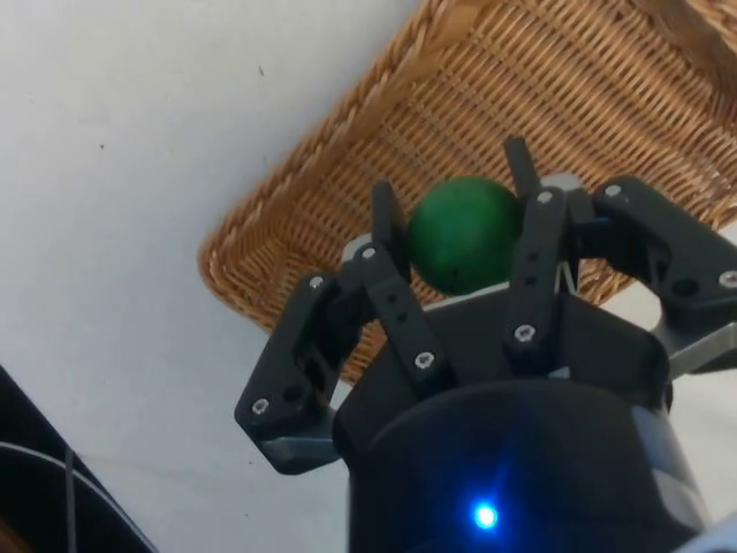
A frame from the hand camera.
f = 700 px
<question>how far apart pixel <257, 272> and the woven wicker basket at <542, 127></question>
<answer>19 cm</answer>
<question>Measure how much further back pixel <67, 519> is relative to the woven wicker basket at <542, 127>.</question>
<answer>35 cm</answer>
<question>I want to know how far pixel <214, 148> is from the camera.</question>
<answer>43 cm</answer>
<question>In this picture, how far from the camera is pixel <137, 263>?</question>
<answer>49 cm</answer>
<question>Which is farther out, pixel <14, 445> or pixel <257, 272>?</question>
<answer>pixel <14, 445></answer>
